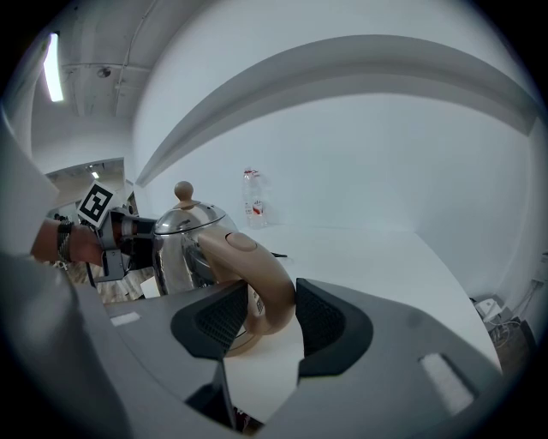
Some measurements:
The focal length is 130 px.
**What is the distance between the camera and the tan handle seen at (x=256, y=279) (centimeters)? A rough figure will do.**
8 centimeters

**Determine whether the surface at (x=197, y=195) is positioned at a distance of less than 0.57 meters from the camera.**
No

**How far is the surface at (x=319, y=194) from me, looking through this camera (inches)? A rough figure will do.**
21 inches

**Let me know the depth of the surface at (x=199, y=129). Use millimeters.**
774 millimeters

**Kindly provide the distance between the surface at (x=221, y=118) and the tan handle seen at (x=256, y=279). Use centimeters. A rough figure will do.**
93 centimeters

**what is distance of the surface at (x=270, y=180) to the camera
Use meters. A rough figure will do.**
0.64 meters

